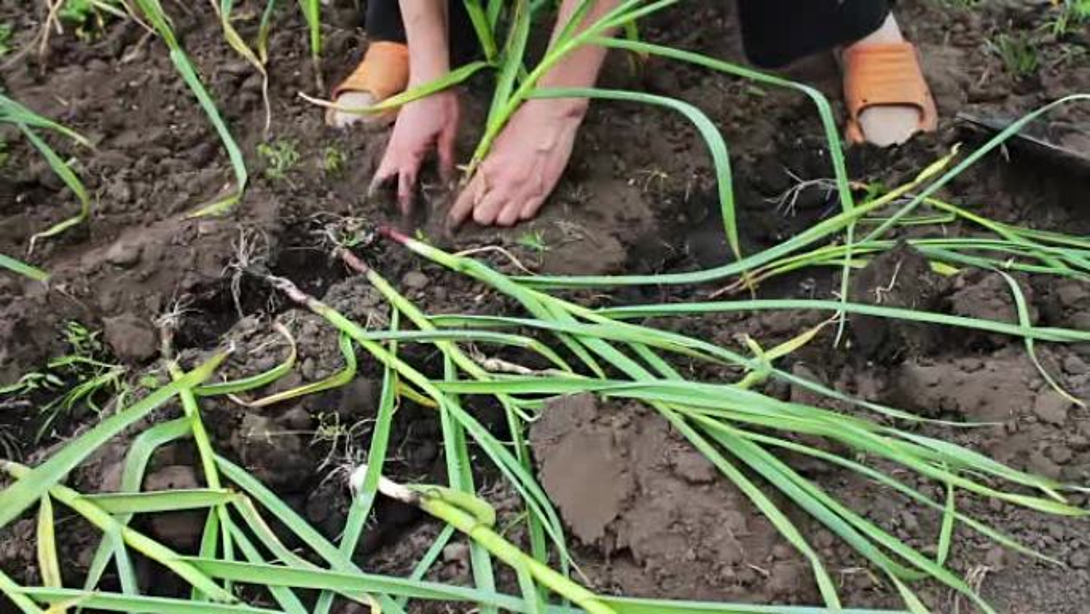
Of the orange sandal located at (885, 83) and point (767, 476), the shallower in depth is point (767, 476).
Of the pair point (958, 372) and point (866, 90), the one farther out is point (866, 90).
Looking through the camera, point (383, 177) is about 1.8 m away.
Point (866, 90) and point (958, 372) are 0.4 m apart.
